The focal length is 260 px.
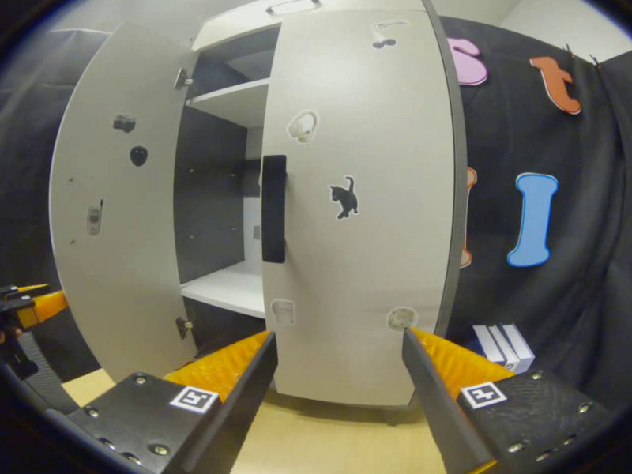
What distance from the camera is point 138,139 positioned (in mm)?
327

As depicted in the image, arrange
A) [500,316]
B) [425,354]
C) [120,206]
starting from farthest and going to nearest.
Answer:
[500,316] → [120,206] → [425,354]

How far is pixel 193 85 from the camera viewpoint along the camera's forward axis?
1.327 ft

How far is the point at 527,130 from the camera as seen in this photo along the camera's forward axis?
1.584 ft

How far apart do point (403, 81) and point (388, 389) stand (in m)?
0.56

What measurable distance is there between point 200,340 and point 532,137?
1086 mm

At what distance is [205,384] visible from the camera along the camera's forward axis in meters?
0.09

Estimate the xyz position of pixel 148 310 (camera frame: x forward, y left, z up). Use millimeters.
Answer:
(380, 314, -155)

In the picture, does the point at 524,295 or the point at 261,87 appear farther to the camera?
the point at 524,295

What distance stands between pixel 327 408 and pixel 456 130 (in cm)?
69.4

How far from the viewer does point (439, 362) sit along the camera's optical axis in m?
0.10

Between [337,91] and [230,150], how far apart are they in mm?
369

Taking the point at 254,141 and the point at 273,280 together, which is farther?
the point at 254,141

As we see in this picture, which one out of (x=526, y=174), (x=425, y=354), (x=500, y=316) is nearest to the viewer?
(x=425, y=354)

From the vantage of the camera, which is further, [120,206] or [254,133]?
[254,133]

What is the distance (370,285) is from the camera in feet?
1.13

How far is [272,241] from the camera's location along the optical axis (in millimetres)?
356

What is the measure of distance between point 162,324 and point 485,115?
991 mm

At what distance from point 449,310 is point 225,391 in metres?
0.33

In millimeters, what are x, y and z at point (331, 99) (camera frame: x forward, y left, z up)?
(312, -18, 223)

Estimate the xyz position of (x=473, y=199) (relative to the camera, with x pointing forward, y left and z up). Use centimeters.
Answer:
(60.2, -43.8, 11.7)

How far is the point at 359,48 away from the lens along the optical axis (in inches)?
11.14

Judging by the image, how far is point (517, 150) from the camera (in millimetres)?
514
